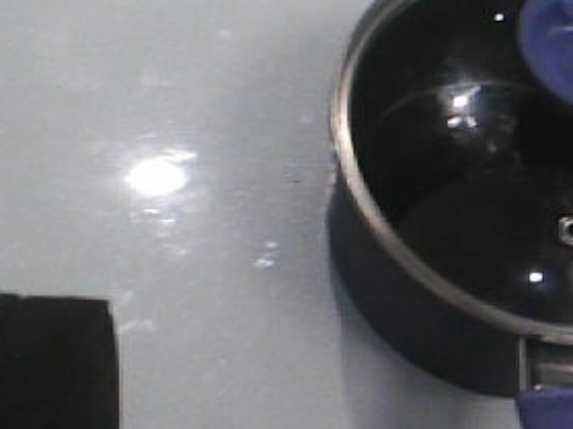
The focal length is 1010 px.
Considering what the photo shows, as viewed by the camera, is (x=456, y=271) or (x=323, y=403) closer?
(x=456, y=271)

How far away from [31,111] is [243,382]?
0.492ft

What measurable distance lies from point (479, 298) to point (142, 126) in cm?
19.0

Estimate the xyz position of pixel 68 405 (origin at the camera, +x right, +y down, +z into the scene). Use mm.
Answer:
(-21, 19, 106)

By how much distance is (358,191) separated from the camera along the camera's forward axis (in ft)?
1.10

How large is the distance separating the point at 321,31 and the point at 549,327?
0.21 metres

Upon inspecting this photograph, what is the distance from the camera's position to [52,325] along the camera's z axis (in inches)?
4.60

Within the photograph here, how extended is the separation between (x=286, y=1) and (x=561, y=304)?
0.758 ft

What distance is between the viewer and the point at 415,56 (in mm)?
368

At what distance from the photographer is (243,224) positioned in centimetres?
43.1

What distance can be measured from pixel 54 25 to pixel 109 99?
4.7 centimetres

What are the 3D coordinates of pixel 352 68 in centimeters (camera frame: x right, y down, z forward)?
(2.3, -5.2, 36.2)

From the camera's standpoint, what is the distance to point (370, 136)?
13.78 inches

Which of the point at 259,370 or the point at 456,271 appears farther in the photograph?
the point at 259,370

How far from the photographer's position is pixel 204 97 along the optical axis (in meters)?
0.46

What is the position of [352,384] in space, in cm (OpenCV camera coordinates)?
(2.6, 6.7, 40.2)

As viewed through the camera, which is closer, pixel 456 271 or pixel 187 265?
pixel 456 271

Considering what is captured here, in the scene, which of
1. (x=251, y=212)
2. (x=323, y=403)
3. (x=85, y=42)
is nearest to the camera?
(x=323, y=403)

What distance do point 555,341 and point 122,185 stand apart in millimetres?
200

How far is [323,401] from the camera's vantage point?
0.40 m

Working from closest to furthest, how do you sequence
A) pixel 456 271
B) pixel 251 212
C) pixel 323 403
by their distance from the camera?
pixel 456 271, pixel 323 403, pixel 251 212

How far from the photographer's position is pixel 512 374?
1.185ft

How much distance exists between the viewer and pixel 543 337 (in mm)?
318
